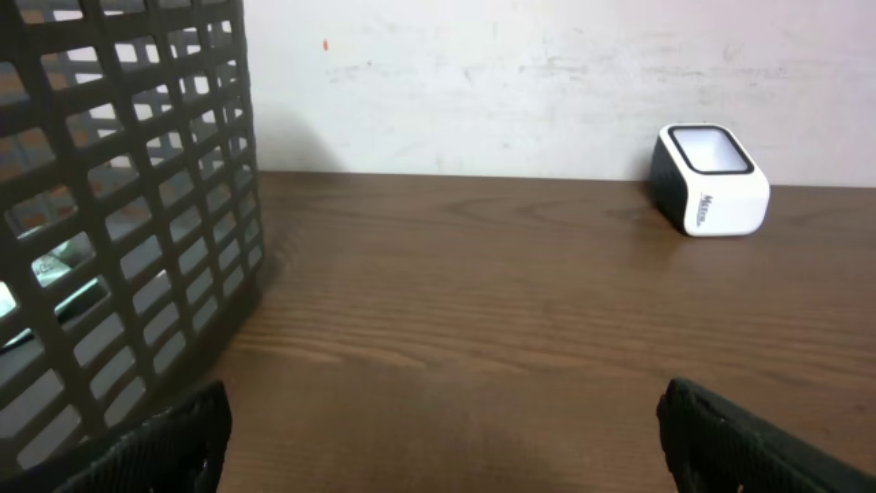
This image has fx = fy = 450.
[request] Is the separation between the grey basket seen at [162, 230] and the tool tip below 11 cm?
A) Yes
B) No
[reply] B
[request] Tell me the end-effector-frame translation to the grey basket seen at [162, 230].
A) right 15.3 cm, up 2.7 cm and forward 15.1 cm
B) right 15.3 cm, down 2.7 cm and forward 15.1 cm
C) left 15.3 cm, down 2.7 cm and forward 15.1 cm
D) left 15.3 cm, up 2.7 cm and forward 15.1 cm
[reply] C
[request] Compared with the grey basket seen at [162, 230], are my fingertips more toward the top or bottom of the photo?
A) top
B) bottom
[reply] B
